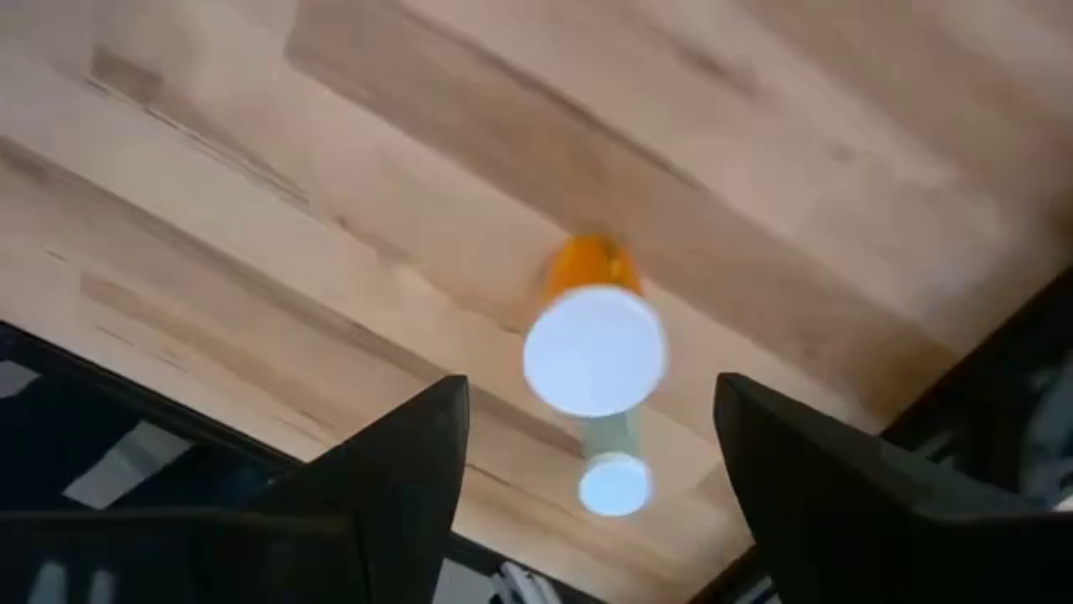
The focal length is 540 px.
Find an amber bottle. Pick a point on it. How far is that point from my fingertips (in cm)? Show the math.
Where the fingertips would meet: pixel (601, 393), depth ≈ 10.9 cm
Amber bottle: pixel (594, 343), depth ≈ 17.2 cm
Ahead = object depth - fingertip depth = 17.2 - 10.9 = 6.3 cm
Right of the fingertips ≈ 0.4 cm
Down from the fingertips ≈ -0.5 cm
Straight-line distance = √(ahead² + right² + down²) = √(6.3² + 0.4² + (-0.5)²) = 6.3 cm
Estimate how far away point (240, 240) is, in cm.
24.4
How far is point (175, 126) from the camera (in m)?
0.223
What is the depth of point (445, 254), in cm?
23.7
